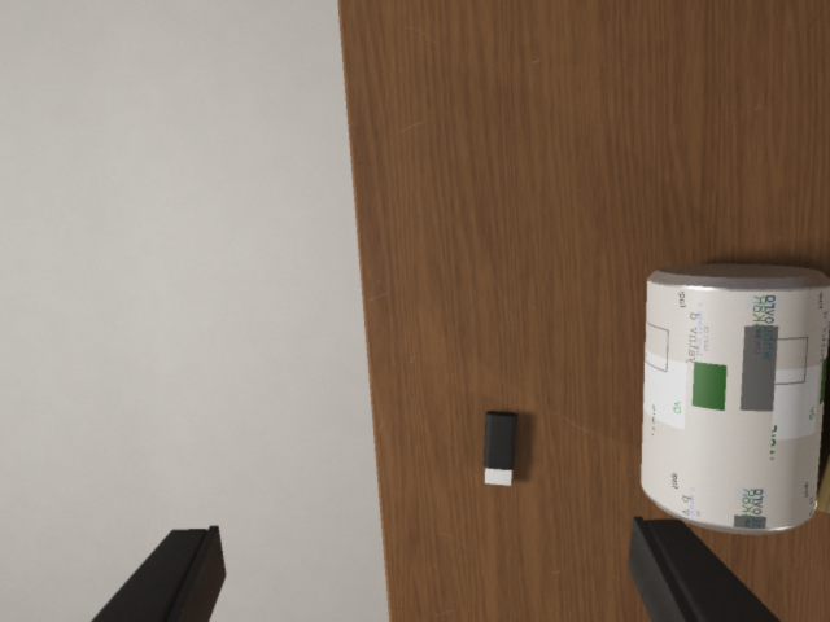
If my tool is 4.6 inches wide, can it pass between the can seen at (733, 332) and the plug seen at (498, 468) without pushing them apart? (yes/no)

no

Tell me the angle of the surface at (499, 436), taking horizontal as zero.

~0 deg

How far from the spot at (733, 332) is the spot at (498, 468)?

~5.7 inches

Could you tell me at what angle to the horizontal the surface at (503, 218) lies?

~0 deg

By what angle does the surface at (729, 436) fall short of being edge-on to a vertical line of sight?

~73 deg

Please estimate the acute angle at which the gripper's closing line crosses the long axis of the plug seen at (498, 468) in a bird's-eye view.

~87 deg

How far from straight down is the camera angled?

~12 deg

